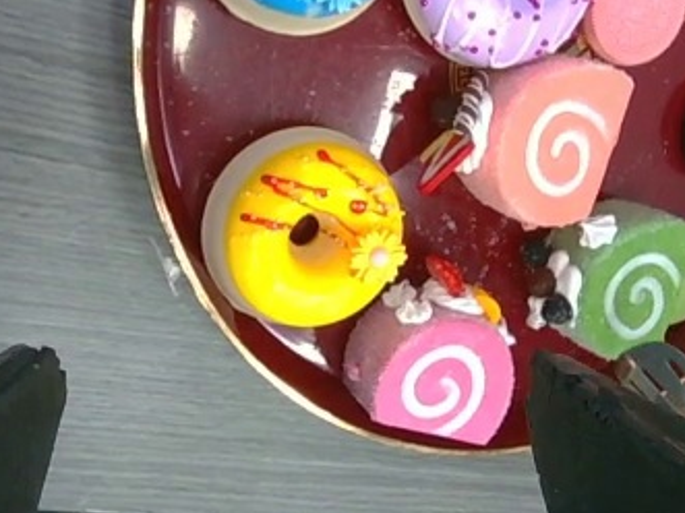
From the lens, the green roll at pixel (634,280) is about 310mm away.
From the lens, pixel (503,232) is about 324mm away.
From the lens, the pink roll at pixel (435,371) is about 290mm away.
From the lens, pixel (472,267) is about 324mm away.
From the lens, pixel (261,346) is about 285mm away.
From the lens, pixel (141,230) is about 276mm away.
